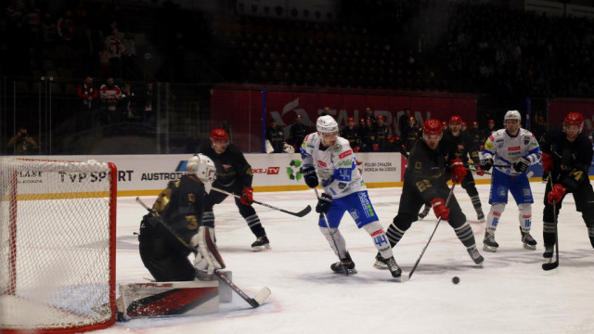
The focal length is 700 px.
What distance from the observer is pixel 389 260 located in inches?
209

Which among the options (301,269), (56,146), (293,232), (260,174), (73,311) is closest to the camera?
(73,311)

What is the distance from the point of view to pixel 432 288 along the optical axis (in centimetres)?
507

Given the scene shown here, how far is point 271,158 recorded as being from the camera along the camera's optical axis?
12.6m

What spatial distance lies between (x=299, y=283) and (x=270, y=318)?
43.5 inches

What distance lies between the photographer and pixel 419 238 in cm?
751

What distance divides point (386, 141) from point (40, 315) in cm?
1067

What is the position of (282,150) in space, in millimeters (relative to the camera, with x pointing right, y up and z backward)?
(-263, 297, -12867)

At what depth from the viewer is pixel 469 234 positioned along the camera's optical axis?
573 centimetres

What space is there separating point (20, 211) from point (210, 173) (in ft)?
6.51

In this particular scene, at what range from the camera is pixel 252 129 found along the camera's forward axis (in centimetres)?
1262

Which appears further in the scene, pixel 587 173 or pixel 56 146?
pixel 56 146

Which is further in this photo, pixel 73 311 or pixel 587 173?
pixel 587 173

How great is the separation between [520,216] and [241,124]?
662cm

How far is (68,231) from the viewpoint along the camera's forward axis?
22.6ft

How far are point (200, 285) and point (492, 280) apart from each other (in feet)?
7.89

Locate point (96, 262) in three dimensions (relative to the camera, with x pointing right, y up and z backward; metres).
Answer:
(-1.58, -0.75, -5.57)

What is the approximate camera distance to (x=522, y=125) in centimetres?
1479

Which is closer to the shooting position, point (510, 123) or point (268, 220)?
point (510, 123)

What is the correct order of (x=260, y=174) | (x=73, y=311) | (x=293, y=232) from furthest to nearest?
1. (x=260, y=174)
2. (x=293, y=232)
3. (x=73, y=311)

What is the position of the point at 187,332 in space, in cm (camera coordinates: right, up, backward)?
(-60, -90, -381)

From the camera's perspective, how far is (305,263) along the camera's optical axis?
240 inches

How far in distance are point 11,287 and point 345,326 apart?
217 cm
